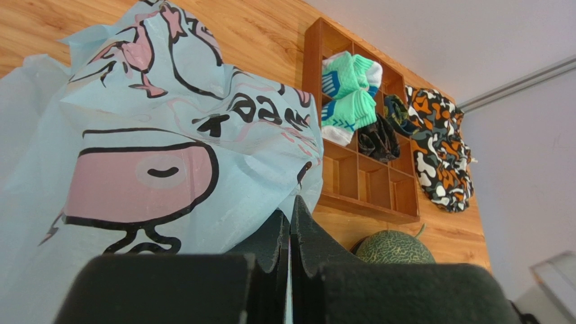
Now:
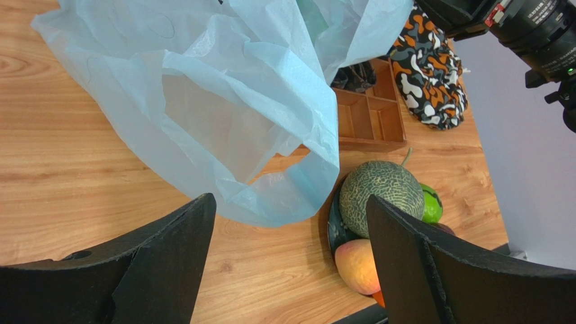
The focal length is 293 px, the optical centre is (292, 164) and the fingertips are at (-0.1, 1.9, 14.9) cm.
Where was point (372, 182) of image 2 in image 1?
[392, 251]
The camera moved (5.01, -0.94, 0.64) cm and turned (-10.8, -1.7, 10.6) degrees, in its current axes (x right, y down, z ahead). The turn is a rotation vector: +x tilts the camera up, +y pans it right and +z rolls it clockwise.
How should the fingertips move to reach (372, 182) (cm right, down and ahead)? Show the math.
In image 1: (392, 251)
Lens distortion: small
Corrected for the turn = (392, 251) rotated by (10.8, 1.7, -10.6) degrees = (408, 174)
Shift in x = 408 - 372 = 36 px
Pixels from centre = 408 - 292 = 116 px
Depth = (focal length * move right - pixels from centre * move ahead) / shift = (293 * 5.01 - 116 * 0.64) / 36 = (1467.93 - 74.24) / 36 = 1393.69 / 36 = 38.7 cm
Right of the camera = (x - centre x) * depth / focal length = (372 - 292) * 38.7 / 293 = 10.6 cm
Down from the camera = (y - centre y) * depth / focal length = (182 - 164) * 38.7 / 293 = 2.4 cm
From the fingertips = (right, down, depth) - fingertips = (10.6, 2.4, 38.7) - (-0.1, 1.9, 14.9) = (10.7, 0.5, 23.8) cm
Between the fingers? no
